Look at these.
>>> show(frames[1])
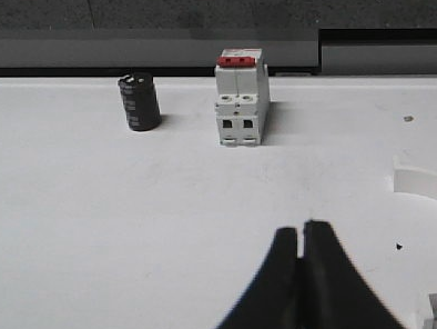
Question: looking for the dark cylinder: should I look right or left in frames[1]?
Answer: Left.

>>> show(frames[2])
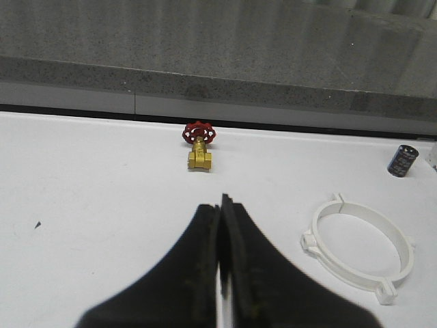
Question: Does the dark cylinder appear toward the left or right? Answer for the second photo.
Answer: Right.

